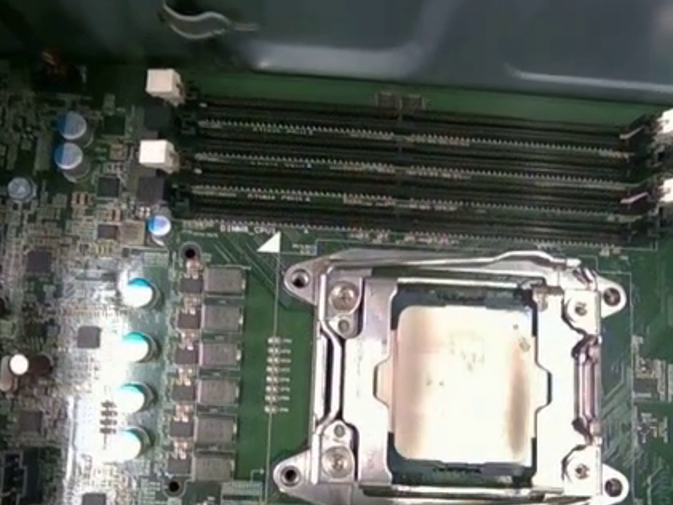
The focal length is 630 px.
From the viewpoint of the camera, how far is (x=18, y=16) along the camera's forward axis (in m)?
0.164

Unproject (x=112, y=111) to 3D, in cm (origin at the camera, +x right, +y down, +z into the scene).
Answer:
(-6.7, -4.2, 19.2)

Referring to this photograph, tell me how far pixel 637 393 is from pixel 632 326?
0.067 feet

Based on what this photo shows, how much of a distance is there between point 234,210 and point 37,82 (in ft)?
0.235

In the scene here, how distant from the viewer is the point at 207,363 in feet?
0.567

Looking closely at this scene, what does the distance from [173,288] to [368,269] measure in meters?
0.057

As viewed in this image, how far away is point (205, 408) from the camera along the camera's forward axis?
17.5 cm

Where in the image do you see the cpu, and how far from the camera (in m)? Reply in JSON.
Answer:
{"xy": [464, 389], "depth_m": 0.177}

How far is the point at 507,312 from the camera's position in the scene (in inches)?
7.19

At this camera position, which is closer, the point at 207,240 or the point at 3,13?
the point at 3,13

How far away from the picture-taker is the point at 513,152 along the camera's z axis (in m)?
0.198

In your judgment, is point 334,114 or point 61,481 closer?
point 61,481

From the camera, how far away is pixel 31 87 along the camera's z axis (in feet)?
0.626

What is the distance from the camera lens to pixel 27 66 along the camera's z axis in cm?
18.9

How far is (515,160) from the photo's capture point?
197mm

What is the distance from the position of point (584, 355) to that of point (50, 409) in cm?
15.4

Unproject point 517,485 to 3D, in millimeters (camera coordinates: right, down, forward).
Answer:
(51, 66, 176)
